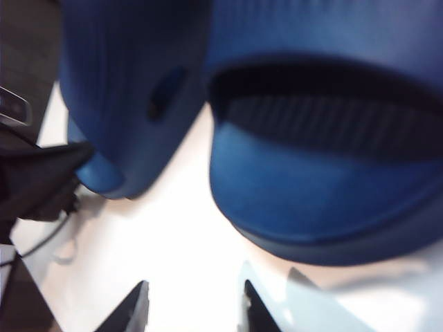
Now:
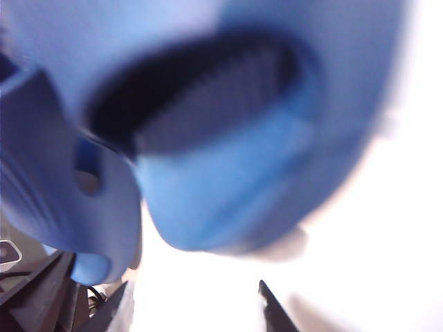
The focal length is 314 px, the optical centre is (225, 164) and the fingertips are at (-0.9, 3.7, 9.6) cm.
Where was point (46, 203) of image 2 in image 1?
[106, 97]
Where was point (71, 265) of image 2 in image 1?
[82, 163]
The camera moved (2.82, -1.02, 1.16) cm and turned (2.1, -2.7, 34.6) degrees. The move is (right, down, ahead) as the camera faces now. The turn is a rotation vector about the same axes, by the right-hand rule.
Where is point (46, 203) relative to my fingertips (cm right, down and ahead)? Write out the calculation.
In image 1: (106, 97)
Lens distortion: small
With the camera's turn undone = (106, 97) rotated by (-2.1, 2.7, -34.6) degrees = (109, 183)
Parallax in x = 109 − 46 = 63 px
Pixels from centre = 109 − 225 = -116 px
Depth = (focal length × move right − pixels from centre × move ahead) / parallax = (314 × 2.82 − (-116) × 1.16) / 63 = (885.48 − (-134.56)) / 63 = 1020.04 / 63 = 16.2 cm
Right of the camera = (x − centre x) × depth / focal length = (46 − 225) × 16.2 / 314 = -9.2 cm
Down from the camera = (y − centre y) × depth / focal length = (203 − 164) × 16.2 / 314 = 2.0 cm
Offset = (right, down, depth) − fingertips = (-9.2, 2.0, 16.2) − (-0.9, 3.7, 9.6) = (-8.3, -1.7, 6.6) cm
If I closed now, would that point be between the fingertips? no
